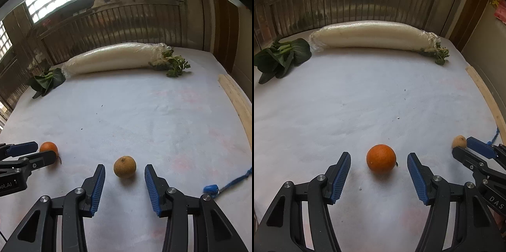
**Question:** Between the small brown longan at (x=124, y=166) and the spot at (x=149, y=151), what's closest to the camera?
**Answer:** The small brown longan at (x=124, y=166), it seems.

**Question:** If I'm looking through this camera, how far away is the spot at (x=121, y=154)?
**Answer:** I'd estimate 6 inches.

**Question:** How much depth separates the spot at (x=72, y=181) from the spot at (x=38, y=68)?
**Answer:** About 13 inches.

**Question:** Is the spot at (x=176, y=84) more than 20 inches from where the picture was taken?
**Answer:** No.

